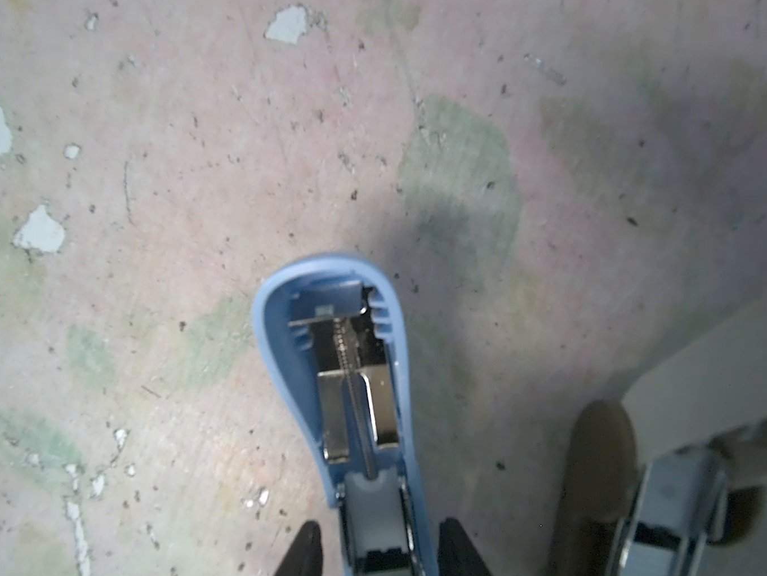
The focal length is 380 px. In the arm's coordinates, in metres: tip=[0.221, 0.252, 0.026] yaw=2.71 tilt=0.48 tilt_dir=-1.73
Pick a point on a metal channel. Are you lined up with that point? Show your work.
Metal channel: at (667, 554)
Spot straight below the gripper: (371, 541)
Error right in the image ≈ 0.067 m
Error up in the image ≈ 0.002 m
Image right, in the arm's axes = (cos(yaw), sin(yaw)) = (cos(2.71), sin(2.71)) = (-0.908, 0.418)
Image up, in the arm's axes = (-sin(yaw), cos(yaw)) = (-0.418, -0.908)
Move = error right × image right + error up × image up = 0.067 × (-0.908, 0.418) + 0.002 × (-0.418, -0.908) = (-0.062, 0.026) m
Target = tip + move = (0.221, 0.252) + (-0.062, 0.026) = (0.159, 0.278) m
Distance to move = √((-0.062)² + 0.026²) = 0.067 m
Lined up (within 0.02 m)? 0.067 ≥ 0.02, so no
